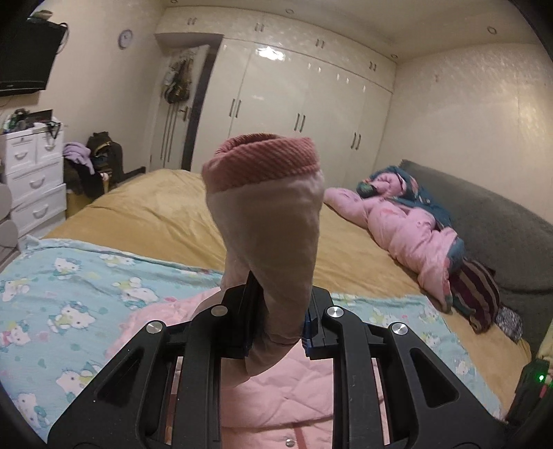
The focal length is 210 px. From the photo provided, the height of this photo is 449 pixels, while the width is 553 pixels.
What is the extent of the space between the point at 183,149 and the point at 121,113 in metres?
1.018

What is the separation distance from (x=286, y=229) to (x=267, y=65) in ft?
8.994

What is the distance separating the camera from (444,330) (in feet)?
1.641

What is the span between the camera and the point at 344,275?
752mm

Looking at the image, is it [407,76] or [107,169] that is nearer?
[107,169]

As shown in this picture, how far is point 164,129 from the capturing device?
2574 mm

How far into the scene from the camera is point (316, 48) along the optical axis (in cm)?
201.9

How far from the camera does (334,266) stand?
2.614 ft

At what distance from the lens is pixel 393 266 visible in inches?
36.23

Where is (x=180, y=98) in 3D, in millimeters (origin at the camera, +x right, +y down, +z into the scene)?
(-1264, -1596, 2264)

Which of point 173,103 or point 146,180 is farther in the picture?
point 173,103

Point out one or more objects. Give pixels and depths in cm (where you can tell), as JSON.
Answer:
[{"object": "yellow bed", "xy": [155, 213], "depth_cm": 79.1}, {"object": "grey headboard", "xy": [501, 235]}, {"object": "white wardrobe", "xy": [293, 104], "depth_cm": 230.2}, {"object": "ribbed cuff", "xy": [262, 162], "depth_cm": 5.8}]

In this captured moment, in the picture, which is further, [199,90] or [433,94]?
[199,90]

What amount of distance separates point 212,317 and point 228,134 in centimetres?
257.9

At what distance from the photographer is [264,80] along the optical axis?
2149mm

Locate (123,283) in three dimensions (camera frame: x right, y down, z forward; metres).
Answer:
(-0.385, 0.160, 0.418)

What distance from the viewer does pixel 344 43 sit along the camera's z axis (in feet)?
6.561

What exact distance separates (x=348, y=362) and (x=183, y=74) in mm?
3207
